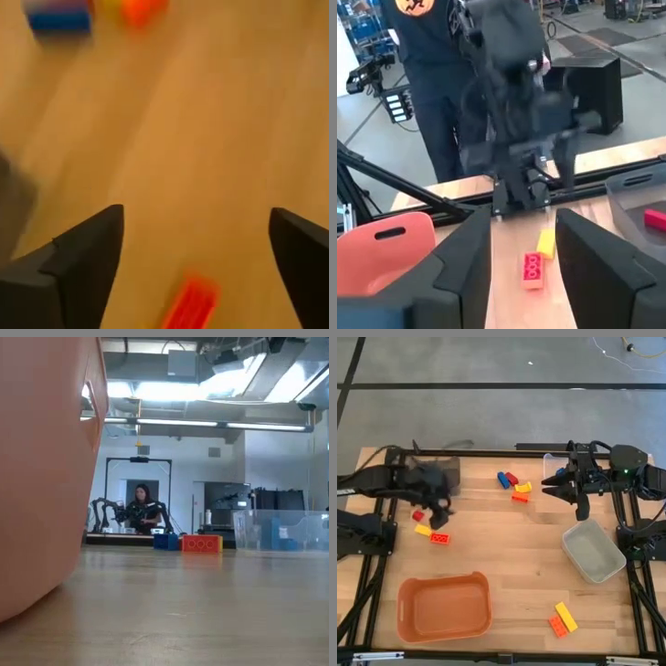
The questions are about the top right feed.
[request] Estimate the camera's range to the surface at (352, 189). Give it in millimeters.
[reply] 689 mm
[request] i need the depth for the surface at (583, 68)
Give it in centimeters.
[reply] 241 cm
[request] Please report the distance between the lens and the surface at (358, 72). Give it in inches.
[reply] 67 in
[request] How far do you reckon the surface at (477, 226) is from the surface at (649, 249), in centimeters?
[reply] 45 cm
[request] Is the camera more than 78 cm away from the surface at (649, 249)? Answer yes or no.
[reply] No
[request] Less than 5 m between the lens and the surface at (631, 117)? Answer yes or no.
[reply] Yes
